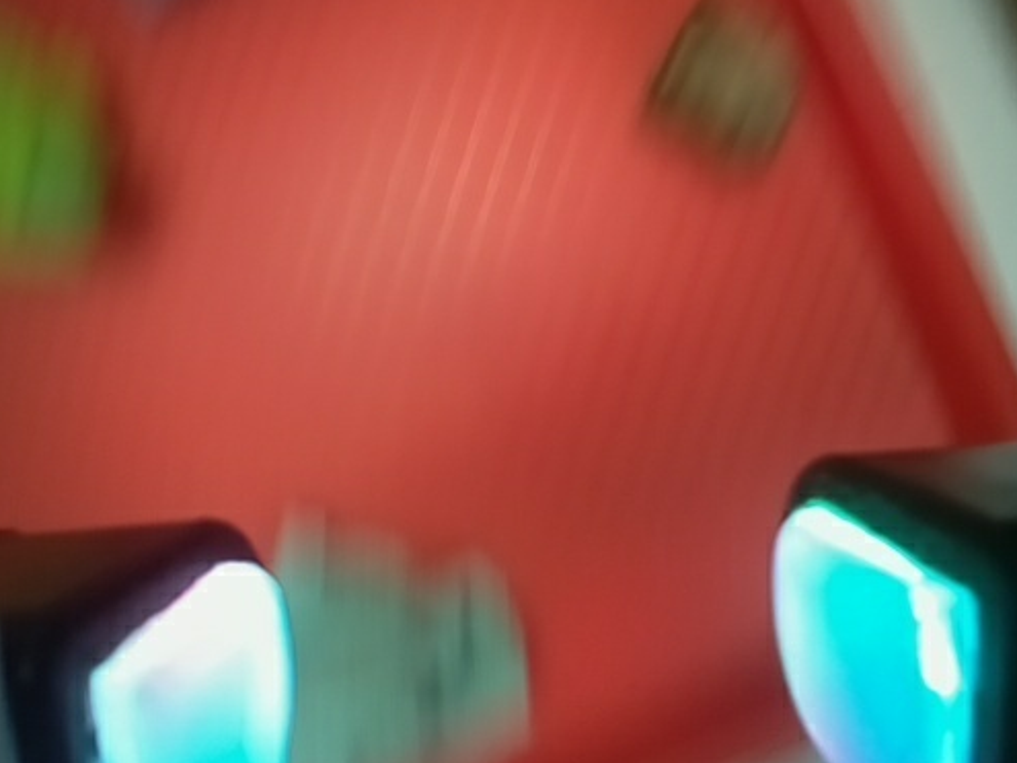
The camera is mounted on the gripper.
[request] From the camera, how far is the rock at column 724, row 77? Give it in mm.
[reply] 174 mm.
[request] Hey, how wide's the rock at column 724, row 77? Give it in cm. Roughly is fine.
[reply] 4 cm.
